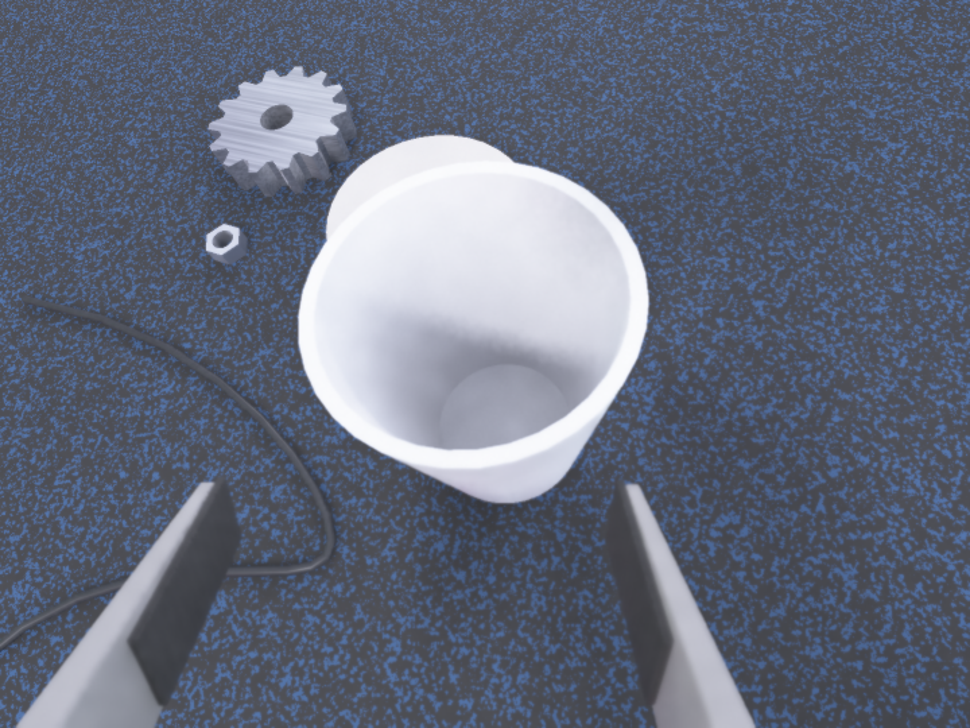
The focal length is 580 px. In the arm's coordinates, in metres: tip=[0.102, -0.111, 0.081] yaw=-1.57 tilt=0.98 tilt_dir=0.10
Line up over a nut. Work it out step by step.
Nut: at (222, 239)
Spot straight below the gripper: (478, 556)
Offset right in the picture ~ -0.101 m
Offset up in the picture ~ 0.119 m
Picture right, in the arm's axes = (cos(yaw), sin(yaw)) = (cos(-1.57), sin(-1.57)) = (0.001, -1.000)
Picture up, in the arm's axes = (-sin(yaw), cos(yaw)) = (1.000, 0.001)
Move = offset right * picture right + offset up * picture up = -0.101 * (0.001, -1.000) + 0.119 * (1.000, 0.001) = (0.119, 0.101) m
Goal = tip + move = (0.102, -0.111) + (0.119, 0.101) = (0.221, -0.010) m
Distance to move = sqrt(0.119**2 + 0.101**2) = 0.156 m
Lined up before the move (within 0.02 m)? 0.156 >= 0.02, so no
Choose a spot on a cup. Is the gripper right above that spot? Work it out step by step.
Cup: at (476, 324)
Spot straight below the gripper: (478, 556)
Offset right in the picture ~ 0.002 m
Offset up in the picture ~ 0.061 m
Picture right, in the arm's axes = (cos(yaw), sin(yaw)) = (cos(-1.57), sin(-1.57)) = (0.001, -1.000)
Picture up, in the arm's axes = (-sin(yaw), cos(yaw)) = (1.000, 0.001)
Move = offset right * picture right + offset up * picture up = 0.002 * (0.001, -1.000) + 0.061 * (1.000, 0.001) = (0.061, -0.002) m
Goal = tip + move = (0.102, -0.111) + (0.061, -0.002) = (0.163, -0.113) m
Distance to move = sqrt(0.061**2 + (-0.002)**2) = 0.061 m
Lined up (within 0.02 m)? 0.061 >= 0.02, so no
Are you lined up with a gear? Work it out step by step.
Gear: at (290, 144)
Spot straight below the gripper: (478, 556)
Offset right in the picture ~ -0.074 m
Offset up in the picture ~ 0.153 m
Picture right, in the arm's axes = (cos(yaw), sin(yaw)) = (cos(-1.57), sin(-1.57)) = (0.001, -1.000)
Picture up, in the arm's axes = (-sin(yaw), cos(yaw)) = (1.000, 0.001)
Move = offset right * picture right + offset up * picture up = -0.074 * (0.001, -1.000) + 0.153 * (1.000, 0.001) = (0.153, 0.074) m
Goal = tip + move = (0.102, -0.111) + (0.153, 0.074) = (0.255, -0.037) m
Distance to move = sqrt(0.153**2 + 0.074**2) = 0.170 m
Lined up (within 0.02 m)? 0.170 >= 0.02, so no
